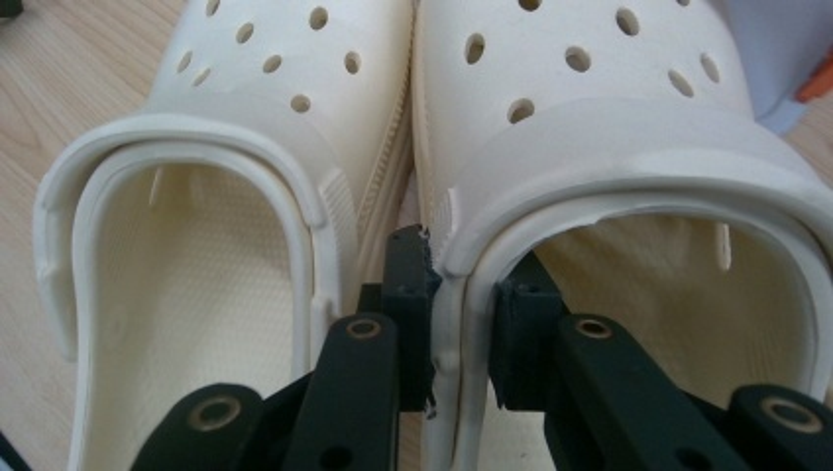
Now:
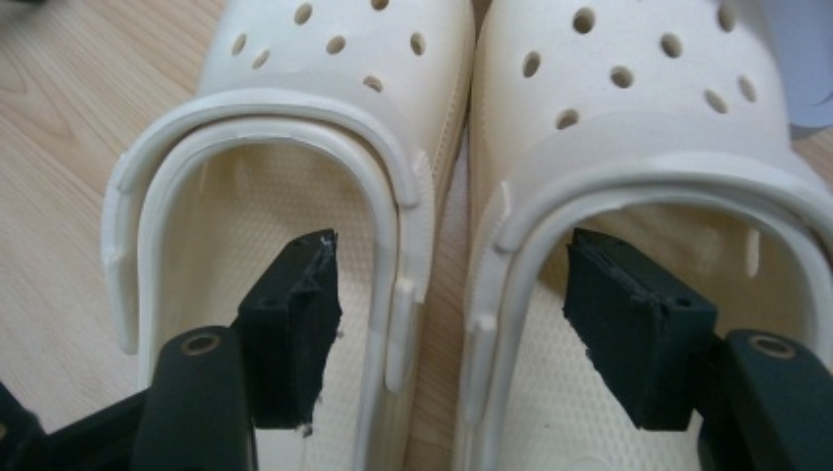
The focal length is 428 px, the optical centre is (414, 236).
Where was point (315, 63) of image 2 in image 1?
[250, 82]
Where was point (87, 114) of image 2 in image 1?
[56, 125]
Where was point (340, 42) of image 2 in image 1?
[277, 61]
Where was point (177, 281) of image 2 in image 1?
[119, 292]
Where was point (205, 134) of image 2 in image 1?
[125, 154]
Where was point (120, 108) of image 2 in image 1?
[88, 120]
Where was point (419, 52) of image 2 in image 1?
[353, 70]
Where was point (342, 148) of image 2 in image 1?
[250, 170]
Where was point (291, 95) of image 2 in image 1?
[199, 120]
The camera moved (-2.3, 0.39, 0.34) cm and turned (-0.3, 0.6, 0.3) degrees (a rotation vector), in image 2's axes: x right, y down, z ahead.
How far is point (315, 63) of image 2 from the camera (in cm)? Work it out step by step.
In image 1: (250, 82)
Lens distortion: small
Without the rotation = (250, 82) rotated by (0.3, -0.6, -0.3) degrees = (244, 80)
Parallax in x = 244 - 315 = -71 px
Pixels from centre = 244 - 414 = -170 px
Depth = (focal length * move right - pixels from centre * move ahead) / parallax = (428 * (-2.3) - (-170) * 0.34) / (-71) = (-984.4 - (-57.8)) / (-71) = -926.6 / (-71) = 13.1 cm
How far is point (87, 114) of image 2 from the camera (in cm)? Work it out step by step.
In image 1: (56, 125)
Lens distortion: small
Without the rotation = (56, 125) rotated by (0.3, -0.6, -0.3) degrees = (47, 124)
Parallax in x = 47 - 87 = -40 px
Pixels from centre = 47 - 414 = -367 px
Depth = (focal length * move right - pixels from centre * move ahead) / parallax = (428 * (-2.3) - (-367) * 0.34) / (-40) = (-984.4 - (-124.78)) / (-40) = -859.62 / (-40) = 21.5 cm
